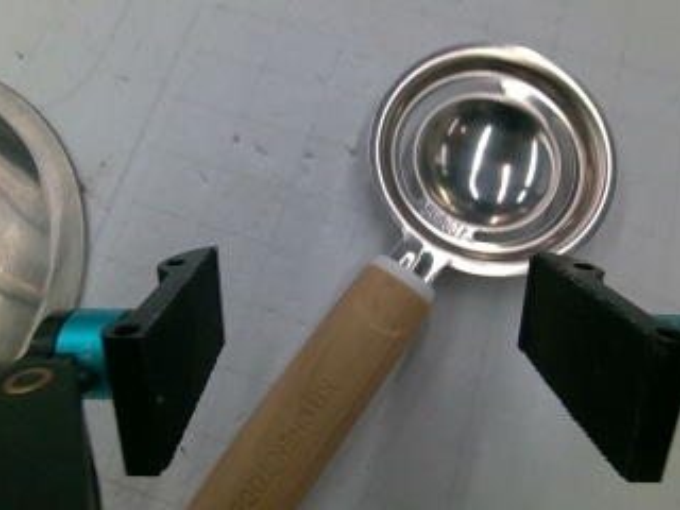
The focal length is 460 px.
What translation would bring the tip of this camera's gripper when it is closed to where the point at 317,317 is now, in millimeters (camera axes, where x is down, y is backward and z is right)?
(12, -28, -13)

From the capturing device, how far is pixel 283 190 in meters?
0.152

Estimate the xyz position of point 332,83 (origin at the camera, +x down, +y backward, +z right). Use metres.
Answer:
(-0.061, -0.163, -0.003)

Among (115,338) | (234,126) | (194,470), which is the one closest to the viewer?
(115,338)

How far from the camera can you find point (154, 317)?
0.240 ft

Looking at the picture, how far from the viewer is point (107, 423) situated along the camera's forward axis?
0.117m

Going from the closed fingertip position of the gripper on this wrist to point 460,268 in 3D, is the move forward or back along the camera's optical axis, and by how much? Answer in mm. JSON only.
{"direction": "forward", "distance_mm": 23}

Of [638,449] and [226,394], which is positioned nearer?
[638,449]

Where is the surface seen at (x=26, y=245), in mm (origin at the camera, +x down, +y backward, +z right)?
(-3, -143, -100)

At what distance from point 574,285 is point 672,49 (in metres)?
0.142

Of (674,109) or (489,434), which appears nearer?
(489,434)

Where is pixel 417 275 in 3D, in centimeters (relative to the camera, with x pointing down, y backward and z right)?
(0.6, -13.6, 2.3)

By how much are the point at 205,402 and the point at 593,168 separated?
0.456ft

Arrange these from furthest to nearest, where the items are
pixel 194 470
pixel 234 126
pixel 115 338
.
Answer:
1. pixel 234 126
2. pixel 194 470
3. pixel 115 338

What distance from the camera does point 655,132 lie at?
0.528ft

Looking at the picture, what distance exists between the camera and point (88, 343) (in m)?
0.077

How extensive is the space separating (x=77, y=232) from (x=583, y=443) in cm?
16.6

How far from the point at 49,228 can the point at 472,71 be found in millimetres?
146

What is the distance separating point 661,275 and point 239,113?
148 millimetres

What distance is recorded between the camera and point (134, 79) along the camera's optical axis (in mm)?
162

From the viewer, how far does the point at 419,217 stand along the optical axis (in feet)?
0.464

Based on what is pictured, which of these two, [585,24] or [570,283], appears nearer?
[570,283]

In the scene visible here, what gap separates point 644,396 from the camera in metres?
0.068

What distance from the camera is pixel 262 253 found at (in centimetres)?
14.6

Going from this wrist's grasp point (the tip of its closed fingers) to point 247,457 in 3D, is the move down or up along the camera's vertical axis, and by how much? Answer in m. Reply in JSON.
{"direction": "down", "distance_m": 0.044}

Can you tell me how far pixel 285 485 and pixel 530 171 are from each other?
118mm

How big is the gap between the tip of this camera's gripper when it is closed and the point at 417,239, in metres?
0.032
